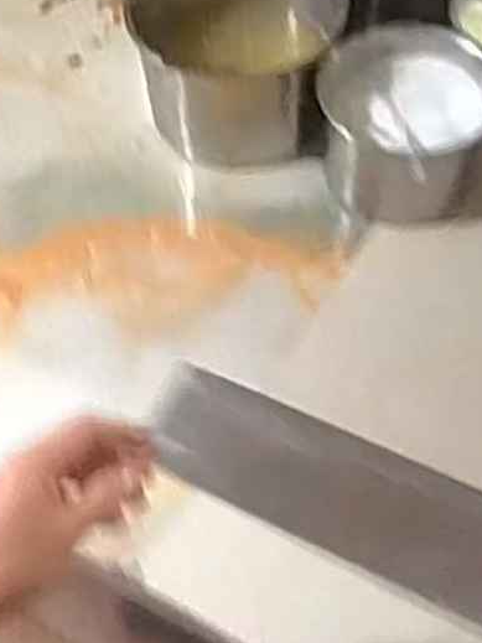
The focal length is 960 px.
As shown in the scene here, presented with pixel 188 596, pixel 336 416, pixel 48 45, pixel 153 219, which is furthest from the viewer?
pixel 48 45

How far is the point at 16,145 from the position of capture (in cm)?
97.4

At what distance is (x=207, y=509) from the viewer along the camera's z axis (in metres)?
0.741

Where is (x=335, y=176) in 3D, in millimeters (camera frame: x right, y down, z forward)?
(90, -137, 933)

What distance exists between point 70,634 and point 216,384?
80.9 cm

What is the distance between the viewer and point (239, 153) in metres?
0.964

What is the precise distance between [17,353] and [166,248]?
168 mm

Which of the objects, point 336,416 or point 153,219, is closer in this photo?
point 336,416

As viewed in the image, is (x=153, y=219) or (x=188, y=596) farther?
(x=153, y=219)

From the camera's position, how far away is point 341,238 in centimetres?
90.9

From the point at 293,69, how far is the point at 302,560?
18.01 inches

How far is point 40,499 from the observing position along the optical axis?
1.579ft

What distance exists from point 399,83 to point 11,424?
1.526 ft

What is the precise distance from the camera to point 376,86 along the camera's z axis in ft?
2.955

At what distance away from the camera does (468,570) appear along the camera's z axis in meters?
0.704

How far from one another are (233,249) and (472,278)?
0.218 metres

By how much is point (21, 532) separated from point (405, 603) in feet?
1.131

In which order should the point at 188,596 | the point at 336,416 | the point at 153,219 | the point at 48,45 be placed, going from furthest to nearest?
the point at 48,45, the point at 153,219, the point at 336,416, the point at 188,596

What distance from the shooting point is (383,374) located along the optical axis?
32.66 inches

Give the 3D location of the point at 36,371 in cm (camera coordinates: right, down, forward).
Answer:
(-17.5, 4.4, 82.7)

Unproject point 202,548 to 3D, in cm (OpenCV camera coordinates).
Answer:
(-2.9, 17.4, 72.6)

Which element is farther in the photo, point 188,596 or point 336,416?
point 336,416

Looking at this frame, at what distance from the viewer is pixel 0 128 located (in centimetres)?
99.5
